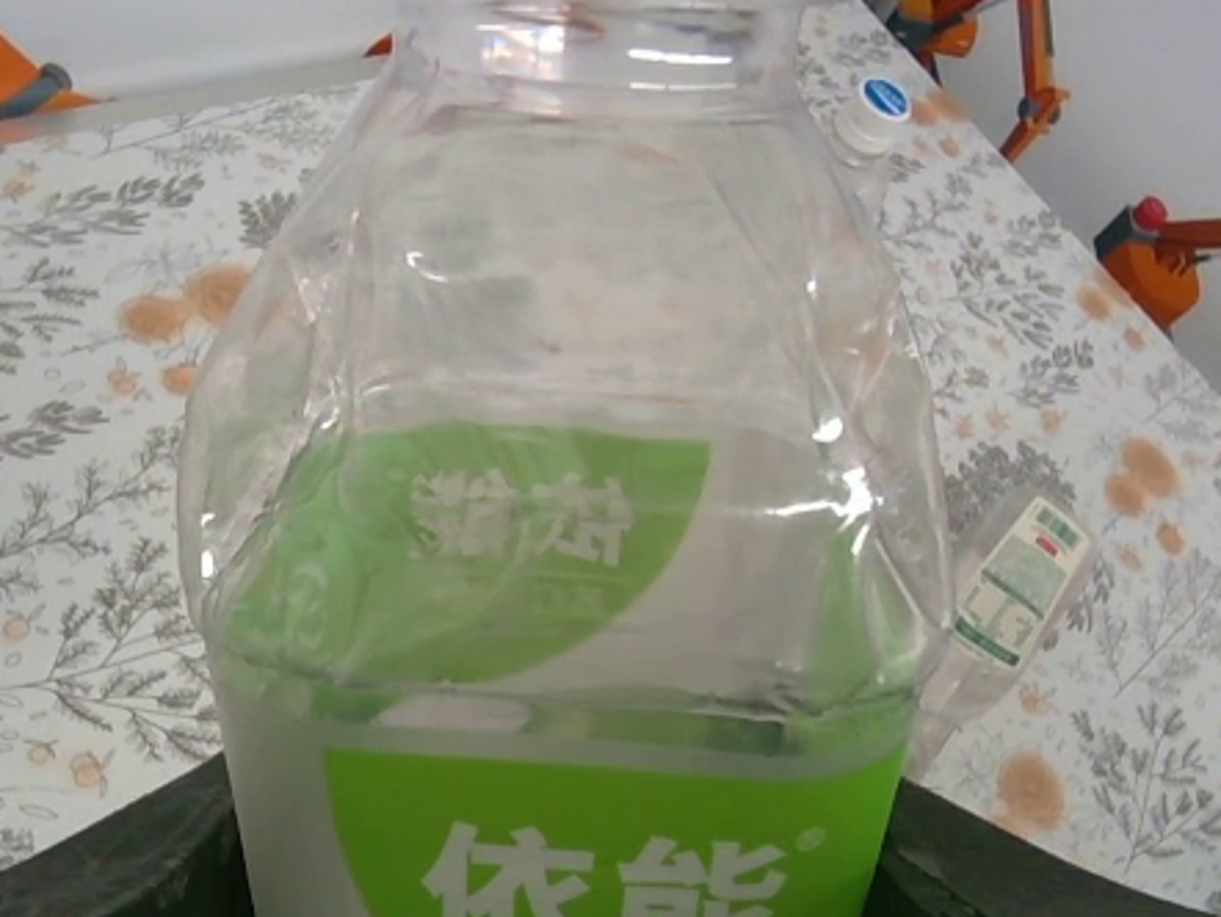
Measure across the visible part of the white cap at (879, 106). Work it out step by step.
Actual size: about 3.5 cm
Edges: (855, 147), (894, 83)
Size in the image = sqrt((894 - 855)^2 + (147 - 83)^2) = 75 px
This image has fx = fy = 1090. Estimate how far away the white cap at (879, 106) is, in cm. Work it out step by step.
Distance from the camera = focal length * actual size / size in the image = 1090 * 3.5 / 75 = 50.9 cm
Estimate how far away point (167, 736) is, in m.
0.44
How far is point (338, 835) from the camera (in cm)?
8.0
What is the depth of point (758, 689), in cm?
7.6
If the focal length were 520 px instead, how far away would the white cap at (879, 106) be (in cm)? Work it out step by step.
Distance from the camera = focal length * actual size / size in the image = 520 * 3.5 / 75 = 24.3 cm
